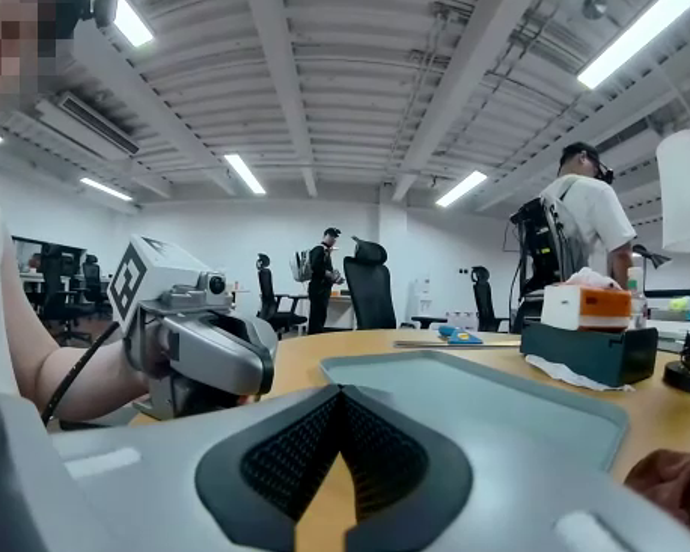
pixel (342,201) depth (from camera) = 4.20 m
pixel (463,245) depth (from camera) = 4.24 m
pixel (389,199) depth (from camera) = 4.20 m
